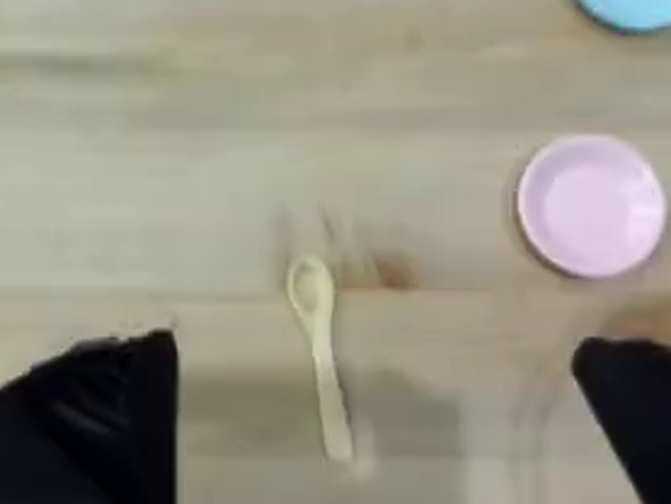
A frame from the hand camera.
| sensor-to-surface at (10, 267) distance (millimeters) | 459 |
| the surface at (655, 270) depth from viewpoint (millimeters) | 521 |
| depth gap the surface at (618, 32) vs the surface at (255, 493) (millimeters) | 91 |
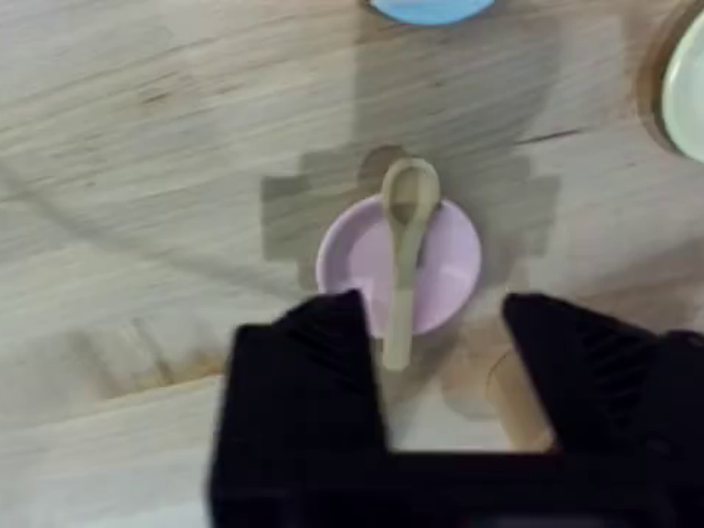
| sensor-to-surface at (577, 223) distance (millimeters) | 272 |
| the surface at (558, 25) depth from viewpoint (millimeters) | 229 |
| depth gap the surface at (166, 364) vs the surface at (376, 75) (millimeters) | 51 |
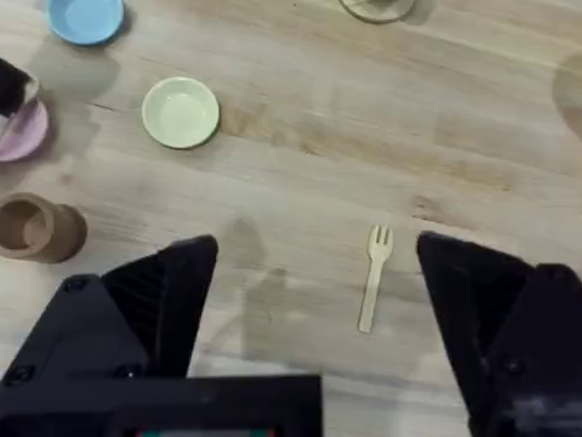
| sensor-to-surface at (502, 187) distance (millimeters) | 499 |
| the surface at (64, 253) depth from viewpoint (millimeters) | 432 |
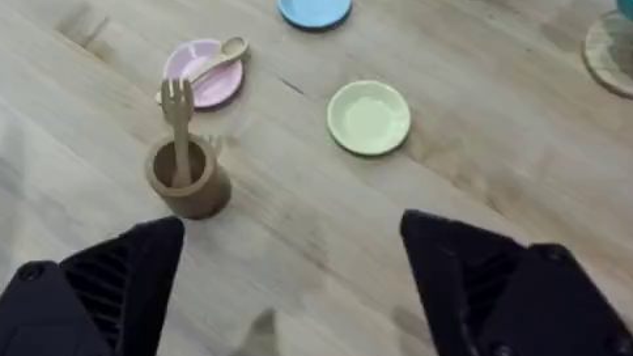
| sensor-to-surface at (514, 1) distance (millimeters) | 532 |
| the surface at (124, 93) depth from viewpoint (millimeters) | 475 |
